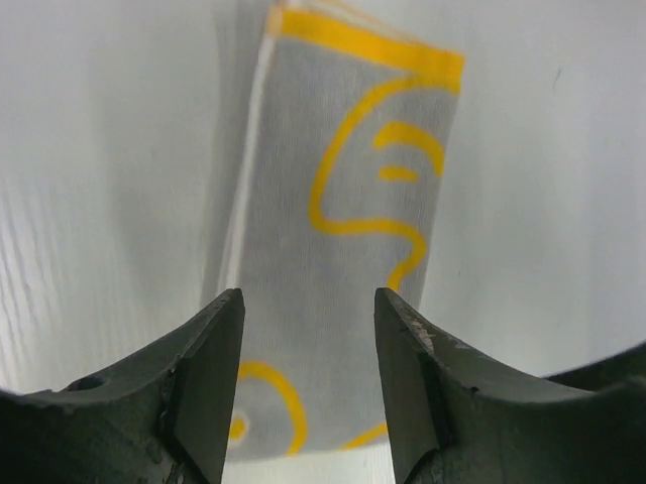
Q: So is the grey towel located at (x=338, y=222) further from the camera than 20 cm, would you say? (yes/no)
A: Yes
Q: Determine the distance from the grey towel located at (x=338, y=222) to the spot at (x=352, y=63). [cm]
A: 8.9
Q: Depth to the spot at (x=169, y=287), please. [cm]
A: 21.6
Q: depth of the spot at (x=393, y=352)
[cm]
A: 11.2
Q: Who is nearer to the camera, the spot at (x=518, y=182) or the spot at (x=250, y=337)?
A: spot at (x=250, y=337)
Q: does the camera sit more than 16 cm from the spot at (x=194, y=68)
(yes/no)
A: Yes
Q: How far into the scene is the spot at (x=352, y=63), counting from the camera in cm?
A: 24.0
